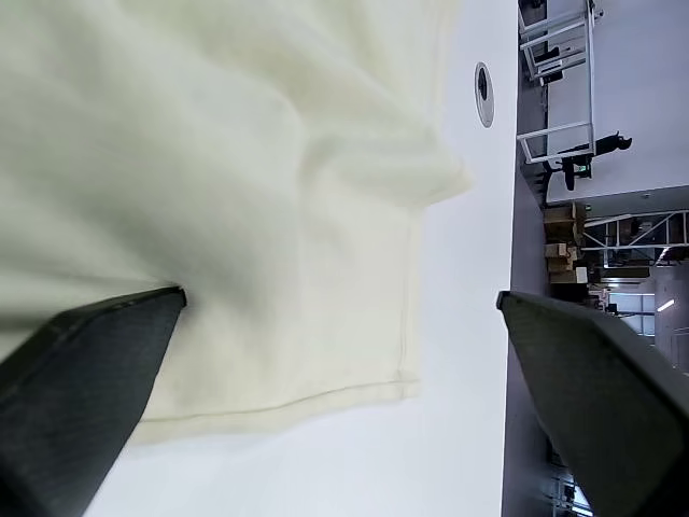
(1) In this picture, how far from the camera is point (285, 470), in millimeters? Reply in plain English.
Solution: Looking through the camera, point (285, 470) is about 128 millimeters away.
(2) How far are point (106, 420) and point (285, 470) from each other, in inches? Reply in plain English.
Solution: The actual distance between point (106, 420) and point (285, 470) is close to 3.2 inches.
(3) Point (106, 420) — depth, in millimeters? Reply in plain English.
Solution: Seen from the camera, point (106, 420) lies at a depth of 65 millimeters.
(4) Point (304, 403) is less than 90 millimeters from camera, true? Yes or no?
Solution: No.
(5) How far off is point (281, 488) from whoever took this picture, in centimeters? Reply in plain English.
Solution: From where the picture was taken, point (281, 488) is about 12.7 centimeters away.
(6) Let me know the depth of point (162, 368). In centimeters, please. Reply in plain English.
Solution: Point (162, 368) sits 9.3 centimeters from the camera.
